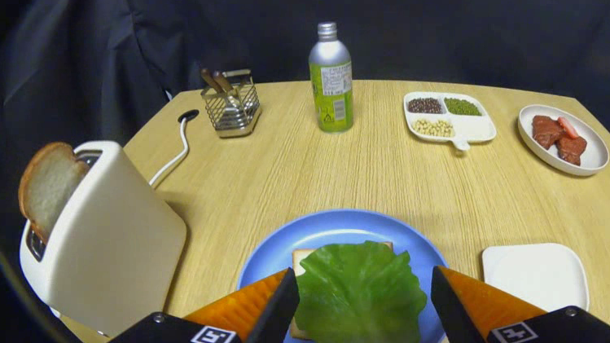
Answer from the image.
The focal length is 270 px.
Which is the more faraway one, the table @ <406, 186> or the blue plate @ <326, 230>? the table
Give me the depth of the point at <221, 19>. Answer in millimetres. approx. 633 mm
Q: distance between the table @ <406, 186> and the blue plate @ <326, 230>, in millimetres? approx. 133 mm
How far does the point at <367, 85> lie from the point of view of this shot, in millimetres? approx. 584 mm
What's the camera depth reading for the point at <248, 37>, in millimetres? approx. 658 mm
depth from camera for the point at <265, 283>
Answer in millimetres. approx. 131 mm
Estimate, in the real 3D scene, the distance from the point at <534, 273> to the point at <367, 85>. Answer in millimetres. approx. 548 mm
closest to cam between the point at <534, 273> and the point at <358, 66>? the point at <534, 273>
